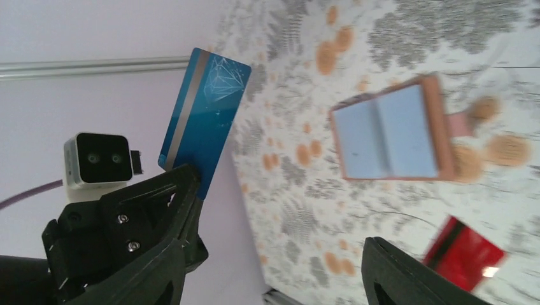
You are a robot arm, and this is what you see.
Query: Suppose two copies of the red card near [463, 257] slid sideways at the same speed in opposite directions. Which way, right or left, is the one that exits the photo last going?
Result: left
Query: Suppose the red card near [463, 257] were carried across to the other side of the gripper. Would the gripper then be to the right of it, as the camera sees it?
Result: yes
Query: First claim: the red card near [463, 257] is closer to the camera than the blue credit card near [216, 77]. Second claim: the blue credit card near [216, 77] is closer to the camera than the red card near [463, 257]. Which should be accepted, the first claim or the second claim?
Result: the second claim
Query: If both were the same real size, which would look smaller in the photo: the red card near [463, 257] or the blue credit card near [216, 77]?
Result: the red card
